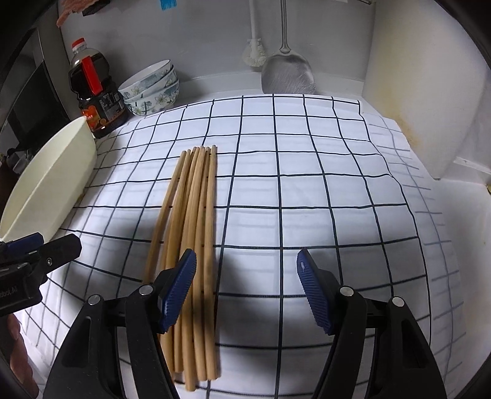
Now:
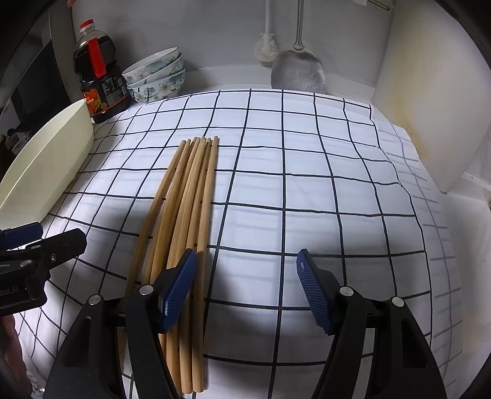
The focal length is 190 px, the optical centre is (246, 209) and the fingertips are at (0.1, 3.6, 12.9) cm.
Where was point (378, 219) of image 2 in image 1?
[370, 210]
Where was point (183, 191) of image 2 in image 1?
[188, 198]
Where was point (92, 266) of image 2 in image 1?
[108, 273]
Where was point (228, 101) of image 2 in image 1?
[223, 109]
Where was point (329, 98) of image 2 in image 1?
[318, 98]
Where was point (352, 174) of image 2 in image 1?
[342, 170]
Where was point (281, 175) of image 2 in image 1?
[276, 176]
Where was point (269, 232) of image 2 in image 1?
[268, 229]
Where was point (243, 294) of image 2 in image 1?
[248, 286]
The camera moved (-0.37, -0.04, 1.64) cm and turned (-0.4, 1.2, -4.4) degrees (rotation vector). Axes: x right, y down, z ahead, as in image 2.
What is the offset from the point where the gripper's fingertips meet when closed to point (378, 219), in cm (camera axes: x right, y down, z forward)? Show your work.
Same point in image 1: (370, 210)
Lens distortion: too large to triangulate
Estimated depth ~ 14.1 cm
Right of the camera ~ 12.0 cm
Down from the camera ~ 0.9 cm
From the fingertips = (right, down, depth) - fingertips = (12.0, 0.9, 14.1) - (0.1, 3.6, 12.9) = (11.9, -2.7, 1.2) cm
Would closing now pinch that exact spot? no
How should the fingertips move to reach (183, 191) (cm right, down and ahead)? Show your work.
Same point in image 1: (188, 198)
Lens distortion: small
Without the rotation = (188, 198) rotated by (0.4, -1.2, 4.4) degrees = (185, 192)
Disparity in x = 185 - 183 = 2 px, too small to triangulate
Estimated depth ~ 16.4 cm
Right of the camera ~ -5.7 cm
Down from the camera ~ -1.7 cm
From the fingertips = (right, down, depth) - fingertips = (-5.7, -1.7, 16.4) - (0.1, 3.6, 12.9) = (-5.8, -5.3, 3.5) cm
Would closing now pinch that exact spot? no
